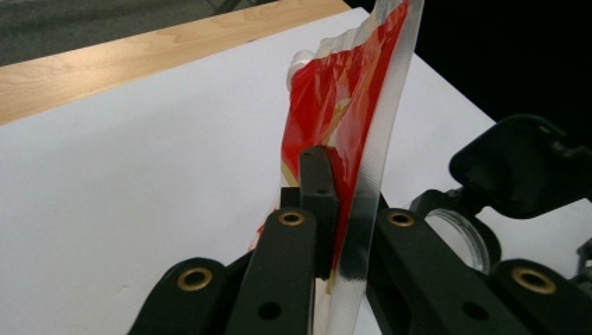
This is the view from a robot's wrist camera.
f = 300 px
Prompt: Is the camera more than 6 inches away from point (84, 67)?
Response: yes

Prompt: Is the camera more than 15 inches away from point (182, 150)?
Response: no

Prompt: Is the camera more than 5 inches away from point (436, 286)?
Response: no

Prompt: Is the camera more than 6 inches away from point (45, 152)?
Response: yes

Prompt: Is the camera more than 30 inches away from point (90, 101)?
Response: no

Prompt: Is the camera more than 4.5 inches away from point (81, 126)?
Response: yes

